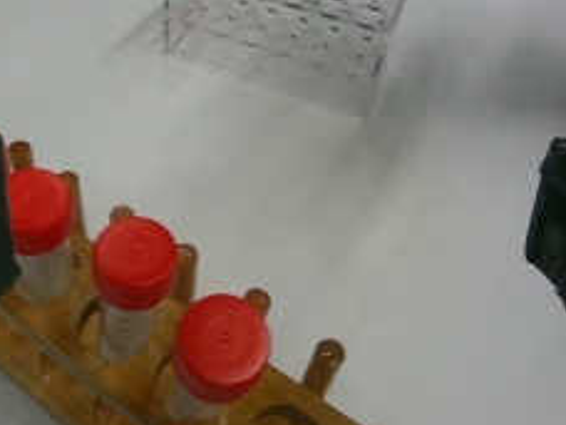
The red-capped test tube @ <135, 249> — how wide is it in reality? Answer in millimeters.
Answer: 18 mm.
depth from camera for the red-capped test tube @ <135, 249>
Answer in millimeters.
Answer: 129 mm.
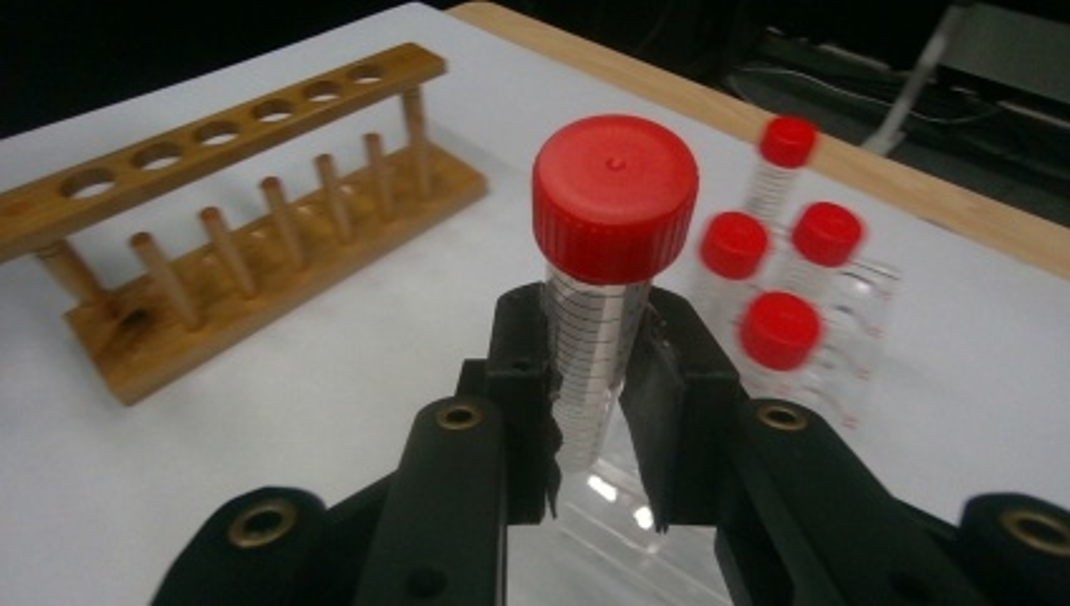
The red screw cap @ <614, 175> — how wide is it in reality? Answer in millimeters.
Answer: 16 mm.
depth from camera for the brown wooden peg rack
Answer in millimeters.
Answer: 279 mm.
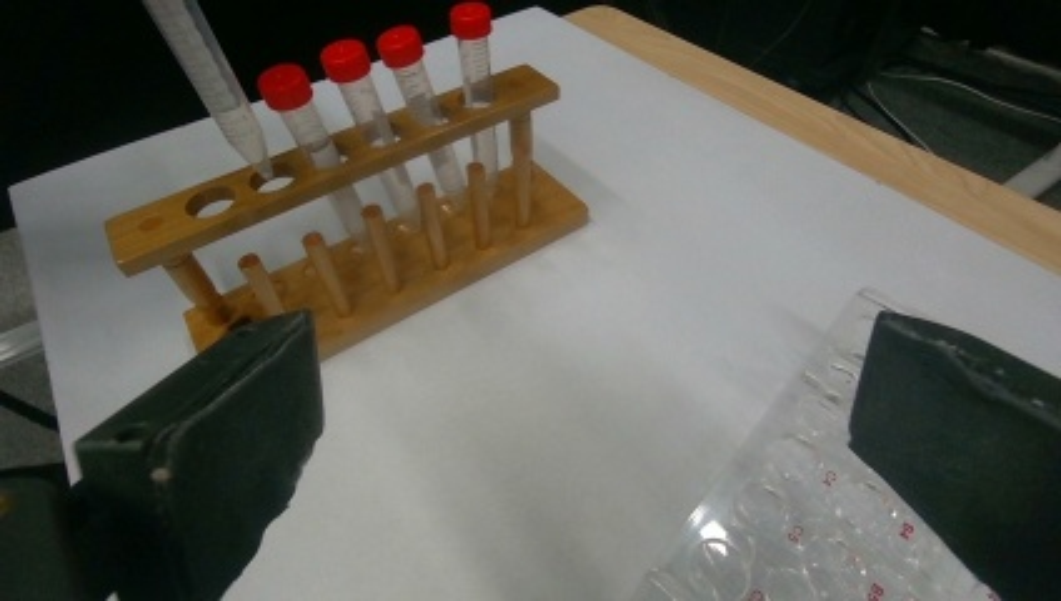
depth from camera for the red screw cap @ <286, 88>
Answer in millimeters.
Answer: 233 mm.
